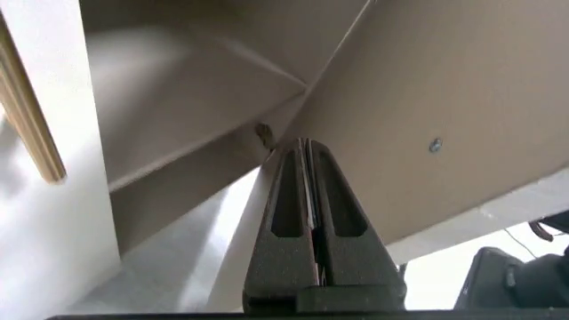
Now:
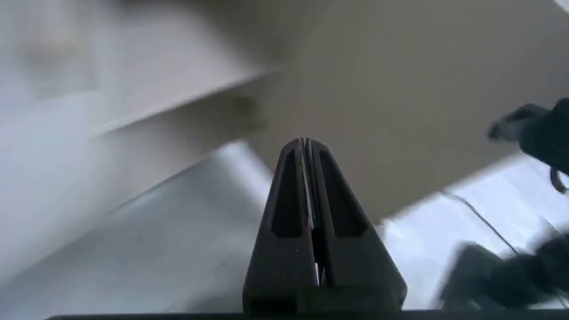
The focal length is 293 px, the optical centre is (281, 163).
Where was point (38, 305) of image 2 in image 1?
out of view
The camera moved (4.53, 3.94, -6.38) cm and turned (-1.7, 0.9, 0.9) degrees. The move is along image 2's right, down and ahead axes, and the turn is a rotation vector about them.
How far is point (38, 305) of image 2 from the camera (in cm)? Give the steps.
Match in image 1: out of view, so can't triangulate
Estimated depth ≈ 54.9 cm
